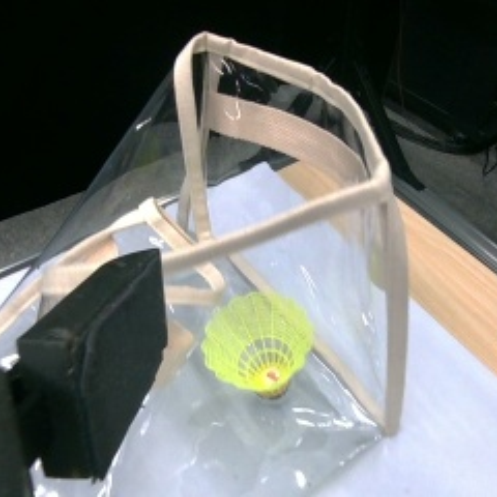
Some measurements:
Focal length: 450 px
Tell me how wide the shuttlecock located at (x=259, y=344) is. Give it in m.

Approximately 0.060 metres.

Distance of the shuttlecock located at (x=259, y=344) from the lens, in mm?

Approximately 272 millimetres.

